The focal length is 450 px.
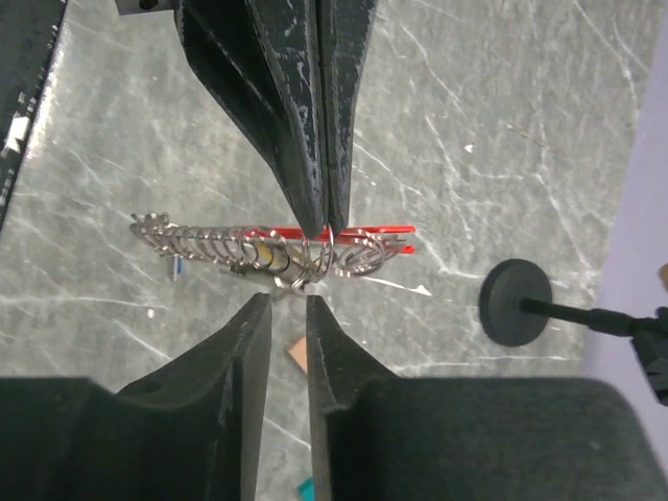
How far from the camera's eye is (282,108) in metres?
0.13

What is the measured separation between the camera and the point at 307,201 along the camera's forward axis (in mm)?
135

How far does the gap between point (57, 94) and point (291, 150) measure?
34.0 centimetres

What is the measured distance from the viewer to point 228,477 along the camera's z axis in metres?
0.07

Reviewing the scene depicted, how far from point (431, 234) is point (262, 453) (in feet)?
0.99

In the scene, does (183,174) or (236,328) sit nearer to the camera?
(236,328)

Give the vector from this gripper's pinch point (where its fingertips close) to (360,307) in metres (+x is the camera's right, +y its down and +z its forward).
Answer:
(0.044, 0.044, 0.352)

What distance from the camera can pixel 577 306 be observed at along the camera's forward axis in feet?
2.10

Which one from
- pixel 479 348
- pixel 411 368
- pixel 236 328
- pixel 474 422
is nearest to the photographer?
pixel 474 422

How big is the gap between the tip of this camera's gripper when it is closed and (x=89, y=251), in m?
0.31

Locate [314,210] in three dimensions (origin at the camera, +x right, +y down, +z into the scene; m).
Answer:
(-0.006, -0.012, 0.136)

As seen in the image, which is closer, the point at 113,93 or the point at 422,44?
the point at 113,93

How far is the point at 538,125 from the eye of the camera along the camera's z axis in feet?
1.94

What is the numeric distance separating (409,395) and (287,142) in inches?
4.29

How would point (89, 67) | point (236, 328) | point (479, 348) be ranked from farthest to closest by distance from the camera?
point (479, 348)
point (89, 67)
point (236, 328)

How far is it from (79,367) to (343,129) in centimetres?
37.4

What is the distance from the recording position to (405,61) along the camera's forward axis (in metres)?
0.51

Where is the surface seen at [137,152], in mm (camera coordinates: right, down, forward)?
(-178, -88, 396)

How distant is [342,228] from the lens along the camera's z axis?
144 mm

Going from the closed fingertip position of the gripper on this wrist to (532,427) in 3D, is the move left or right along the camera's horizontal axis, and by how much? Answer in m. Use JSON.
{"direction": "right", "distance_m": 0.030}

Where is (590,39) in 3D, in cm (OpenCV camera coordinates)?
(33.9, -28.1, 61.9)

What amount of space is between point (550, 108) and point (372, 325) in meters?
0.37

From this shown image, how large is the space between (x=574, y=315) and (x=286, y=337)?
0.31 metres

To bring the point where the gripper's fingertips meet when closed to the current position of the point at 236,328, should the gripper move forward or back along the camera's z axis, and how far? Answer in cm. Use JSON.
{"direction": "back", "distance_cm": 4.0}

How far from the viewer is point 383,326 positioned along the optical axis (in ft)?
1.69

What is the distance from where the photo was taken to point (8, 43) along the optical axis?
348mm
